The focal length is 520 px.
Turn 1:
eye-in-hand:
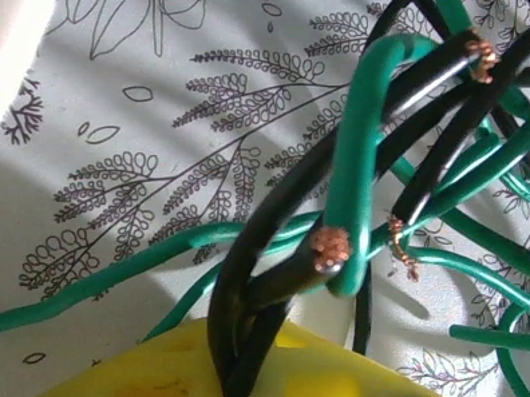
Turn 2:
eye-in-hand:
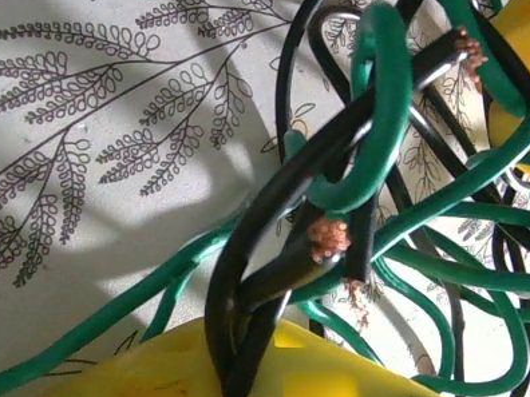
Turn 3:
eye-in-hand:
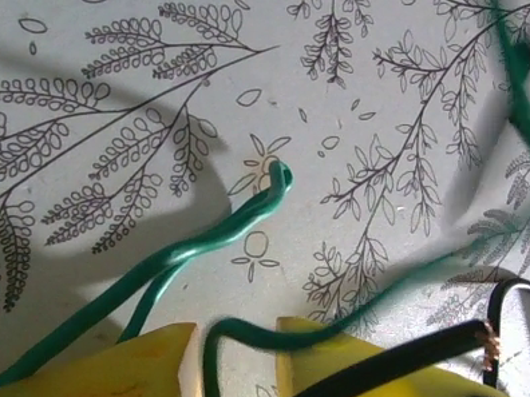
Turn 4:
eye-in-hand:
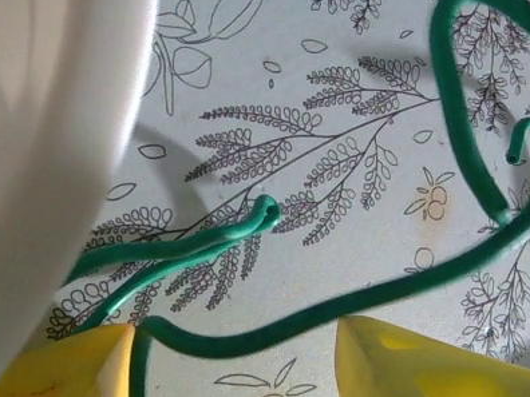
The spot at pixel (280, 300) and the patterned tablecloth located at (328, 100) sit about 5 centimeters from each other.
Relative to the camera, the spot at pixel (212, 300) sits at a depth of 11 centimeters.
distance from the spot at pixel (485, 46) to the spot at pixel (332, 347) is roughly 9 centimeters
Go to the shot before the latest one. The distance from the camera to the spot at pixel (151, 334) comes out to 8 centimeters.
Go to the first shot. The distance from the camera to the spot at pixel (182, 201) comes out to 10 centimeters.
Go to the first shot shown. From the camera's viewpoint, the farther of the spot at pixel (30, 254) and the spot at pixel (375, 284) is the spot at pixel (375, 284).
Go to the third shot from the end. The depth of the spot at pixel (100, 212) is 9 centimeters.
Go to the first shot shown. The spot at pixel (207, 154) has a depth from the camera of 10 centimeters.
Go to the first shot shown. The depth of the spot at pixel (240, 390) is 7 centimeters.
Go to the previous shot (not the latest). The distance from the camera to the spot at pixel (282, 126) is 11 centimeters.
